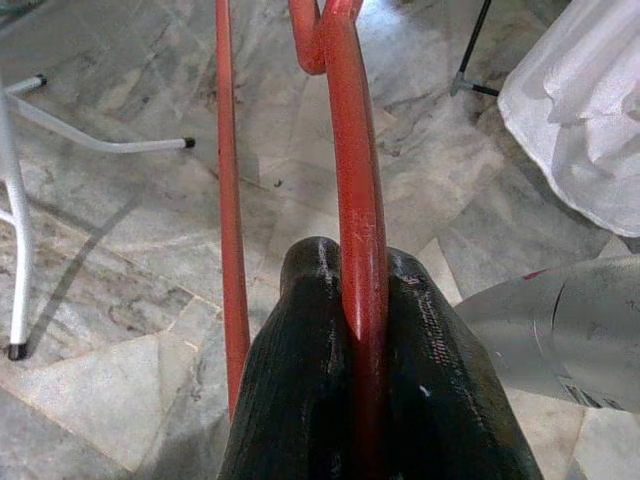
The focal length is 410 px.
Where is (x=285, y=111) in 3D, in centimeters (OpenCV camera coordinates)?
(-10.4, -36.0, 113.2)

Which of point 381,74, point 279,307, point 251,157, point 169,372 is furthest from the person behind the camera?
point 381,74

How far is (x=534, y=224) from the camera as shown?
1.005 meters

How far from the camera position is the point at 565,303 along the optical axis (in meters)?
0.274

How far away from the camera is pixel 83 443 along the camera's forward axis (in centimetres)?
69.9

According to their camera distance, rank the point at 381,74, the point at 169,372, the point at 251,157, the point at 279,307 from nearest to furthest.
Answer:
the point at 279,307, the point at 169,372, the point at 251,157, the point at 381,74

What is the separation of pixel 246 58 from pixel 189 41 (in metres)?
0.194

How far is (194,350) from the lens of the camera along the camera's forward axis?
79.0 centimetres

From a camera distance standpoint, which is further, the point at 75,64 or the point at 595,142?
the point at 75,64

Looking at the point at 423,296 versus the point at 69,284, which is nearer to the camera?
the point at 423,296

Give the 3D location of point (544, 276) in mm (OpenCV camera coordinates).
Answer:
(168, 27, 306)

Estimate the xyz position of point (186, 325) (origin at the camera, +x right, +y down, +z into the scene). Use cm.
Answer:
(-27.3, 17.1, 81.3)

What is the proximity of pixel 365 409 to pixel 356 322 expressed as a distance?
0.043 feet

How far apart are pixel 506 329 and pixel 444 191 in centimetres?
75.5

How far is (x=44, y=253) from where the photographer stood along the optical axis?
0.867 meters

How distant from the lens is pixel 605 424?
0.786 m

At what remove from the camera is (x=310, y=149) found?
1.067m

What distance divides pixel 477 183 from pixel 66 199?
1008 millimetres

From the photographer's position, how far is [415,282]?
7.0 centimetres

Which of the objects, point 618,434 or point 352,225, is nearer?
point 352,225

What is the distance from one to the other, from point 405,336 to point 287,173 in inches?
38.67

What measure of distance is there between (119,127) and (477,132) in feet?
3.213

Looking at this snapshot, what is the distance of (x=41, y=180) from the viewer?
95.9 cm
